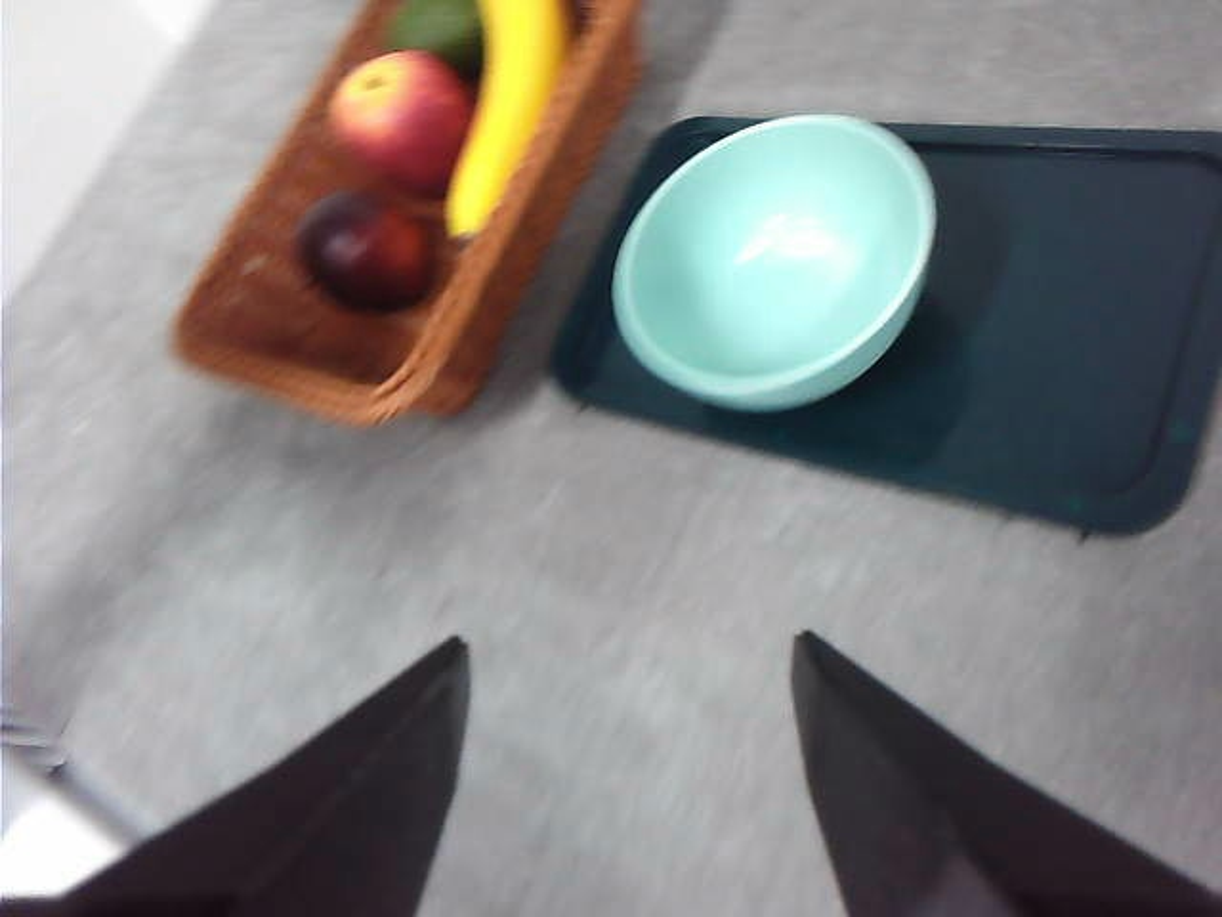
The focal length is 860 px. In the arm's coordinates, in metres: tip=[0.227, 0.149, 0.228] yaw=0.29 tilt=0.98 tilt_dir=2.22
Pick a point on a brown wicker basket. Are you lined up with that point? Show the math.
Brown wicker basket: pixel (285, 341)
Where the gripper would land if it went straight down: (917, 829)
Offset right in the image ~ -0.303 m
Offset up in the image ~ 0.268 m
Image right, in the arm's axes = (cos(yaw), sin(yaw)) = (cos(0.29), sin(0.29)) = (0.958, 0.286)
Image up, in the arm's axes = (-sin(yaw), cos(yaw)) = (-0.286, 0.958)
Move = offset right * image right + offset up * image up = -0.303 * (0.958, 0.286) + 0.268 * (-0.286, 0.958) = (-0.367, 0.170) m
Target = tip + move = (0.227, 0.149) + (-0.367, 0.170) = (-0.140, 0.319) m
Length of the move = sqrt((-0.367)**2 + 0.170**2) = 0.404 m
Lined up (within 0.02 m)? 0.404 >= 0.02, so no
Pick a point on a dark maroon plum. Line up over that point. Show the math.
Dark maroon plum: pixel (367, 253)
Where the gripper would land if it went straight down: (917, 829)
Offset right in the image ~ -0.210 m
Offset up in the image ~ 0.267 m
Image right, in the arm's axes = (cos(yaw), sin(yaw)) = (cos(0.29), sin(0.29)) = (0.958, 0.286)
Image up, in the arm's axes = (-sin(yaw), cos(yaw)) = (-0.286, 0.958)
Move = offset right * image right + offset up * image up = -0.210 * (0.958, 0.286) + 0.267 * (-0.286, 0.958) = (-0.278, 0.196) m
Target = tip + move = (0.227, 0.149) + (-0.278, 0.196) = (-0.051, 0.345) m
Length of the move = sqrt((-0.278)**2 + 0.196**2) = 0.340 m
Lined up before the move (within 0.02 m)? 0.340 >= 0.02, so no
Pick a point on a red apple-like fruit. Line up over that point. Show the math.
Red apple-like fruit: pixel (403, 115)
Where the gripper would land if it went straight down: (917, 829)
Offset right in the image ~ -0.188 m
Offset up in the image ~ 0.342 m
Image right, in the arm's axes = (cos(yaw), sin(yaw)) = (cos(0.29), sin(0.29)) = (0.958, 0.286)
Image up, in the arm's axes = (-sin(yaw), cos(yaw)) = (-0.286, 0.958)
Move = offset right * image right + offset up * image up = -0.188 * (0.958, 0.286) + 0.342 * (-0.286, 0.958) = (-0.278, 0.274) m
Target = tip + move = (0.227, 0.149) + (-0.278, 0.274) = (-0.051, 0.423) m
Length of the move = sqrt((-0.278)**2 + 0.274**2) = 0.390 m
Lined up before the move (within 0.02 m)? 0.390 >= 0.02, so no
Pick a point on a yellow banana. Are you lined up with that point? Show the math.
Yellow banana: pixel (499, 102)
Where the gripper would land if it went straight down: (917, 829)
Offset right in the image ~ -0.141 m
Offset up in the image ~ 0.344 m
Image right, in the arm's axes = (cos(yaw), sin(yaw)) = (cos(0.29), sin(0.29)) = (0.958, 0.286)
Image up, in the arm's axes = (-sin(yaw), cos(yaw)) = (-0.286, 0.958)
Move = offset right * image right + offset up * image up = -0.141 * (0.958, 0.286) + 0.344 * (-0.286, 0.958) = (-0.233, 0.289) m
Target = tip + move = (0.227, 0.149) + (-0.233, 0.289) = (-0.006, 0.438) m
Length of the move = sqrt((-0.233)**2 + 0.289**2) = 0.371 m
Lined up (within 0.02 m)? 0.371 >= 0.02, so no
